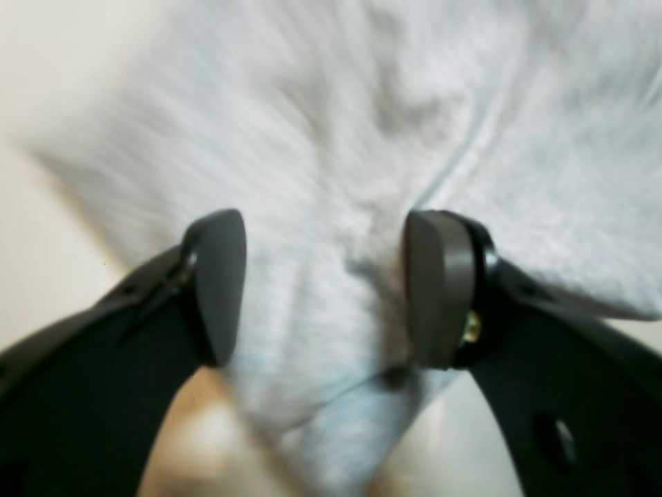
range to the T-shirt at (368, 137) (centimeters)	12.9
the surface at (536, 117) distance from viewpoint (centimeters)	13.1
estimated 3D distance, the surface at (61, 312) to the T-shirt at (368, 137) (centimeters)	13.9
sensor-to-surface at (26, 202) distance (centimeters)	14.9
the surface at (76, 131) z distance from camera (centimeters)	14.1
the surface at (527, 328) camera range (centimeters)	7.2
